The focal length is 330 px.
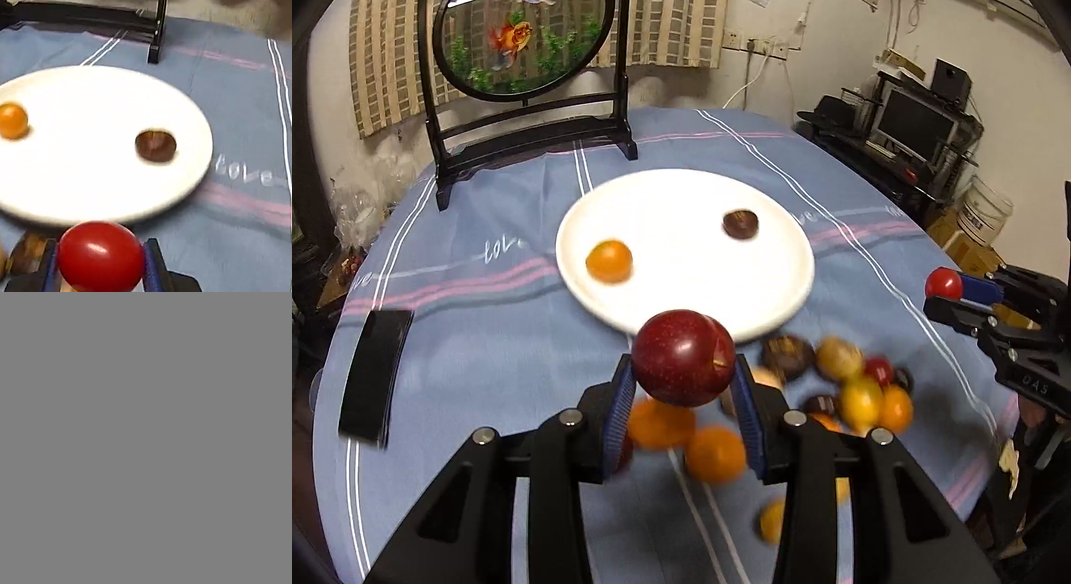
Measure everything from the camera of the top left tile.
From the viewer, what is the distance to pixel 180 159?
1.099ft

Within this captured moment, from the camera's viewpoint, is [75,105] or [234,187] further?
[75,105]

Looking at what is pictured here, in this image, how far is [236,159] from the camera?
13.99 inches

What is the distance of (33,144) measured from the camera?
1.109 feet

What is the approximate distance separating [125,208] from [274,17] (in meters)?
1.080

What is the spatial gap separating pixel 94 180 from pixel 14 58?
0.310 m

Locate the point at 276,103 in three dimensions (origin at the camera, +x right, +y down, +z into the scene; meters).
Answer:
(0.192, -0.063, 0.460)

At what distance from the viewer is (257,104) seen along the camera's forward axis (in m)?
0.452

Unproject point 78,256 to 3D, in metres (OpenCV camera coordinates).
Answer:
(-0.021, 0.035, 0.101)

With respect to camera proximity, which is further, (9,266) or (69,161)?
(69,161)

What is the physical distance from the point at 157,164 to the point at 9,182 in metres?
0.145

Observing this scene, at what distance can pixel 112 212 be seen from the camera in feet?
0.906

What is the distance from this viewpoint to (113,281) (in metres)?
0.101

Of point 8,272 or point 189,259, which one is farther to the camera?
point 189,259

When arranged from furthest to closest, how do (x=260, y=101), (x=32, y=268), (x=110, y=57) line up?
(x=110, y=57)
(x=260, y=101)
(x=32, y=268)

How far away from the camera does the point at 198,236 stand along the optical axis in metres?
0.271

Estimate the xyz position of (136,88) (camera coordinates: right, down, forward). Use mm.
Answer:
(-11, -72, 419)

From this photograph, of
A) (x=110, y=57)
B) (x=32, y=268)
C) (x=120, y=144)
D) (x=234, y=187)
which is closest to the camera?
(x=32, y=268)

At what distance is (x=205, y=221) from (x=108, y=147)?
128 millimetres

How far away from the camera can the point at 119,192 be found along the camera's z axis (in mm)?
298

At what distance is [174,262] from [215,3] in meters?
1.096

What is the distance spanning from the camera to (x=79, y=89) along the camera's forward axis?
0.416 metres

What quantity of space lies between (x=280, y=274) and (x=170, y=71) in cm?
36.5
